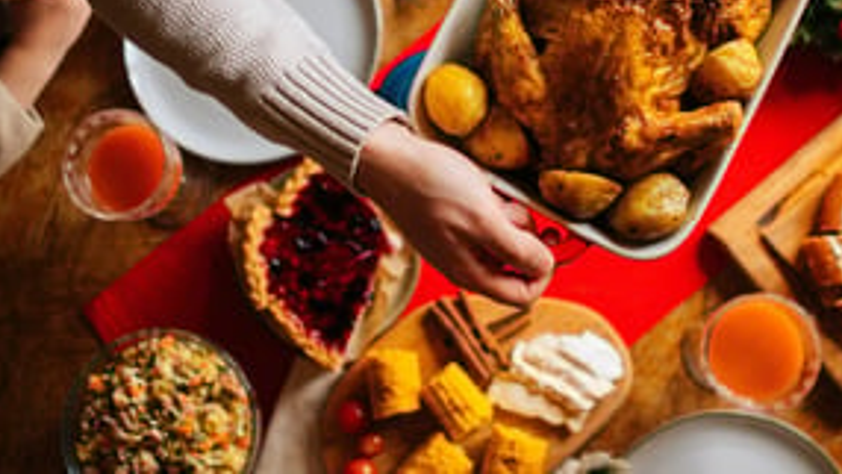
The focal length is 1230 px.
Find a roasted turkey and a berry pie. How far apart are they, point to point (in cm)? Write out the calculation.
Roasted turkey: at (622, 27), depth ≈ 94.4 cm
Berry pie: at (316, 260), depth ≈ 119.5 cm
Difference across the image ≈ 34.1 cm
Depth difference = 119.5 − 94.4 = 25.1 cm
Total distance = √(difference across the image² + depth difference²) = √(34.1² + 25.1²) = 42.3 cm
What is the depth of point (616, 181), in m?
0.96
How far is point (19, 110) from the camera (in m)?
1.22
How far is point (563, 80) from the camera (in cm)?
95.9
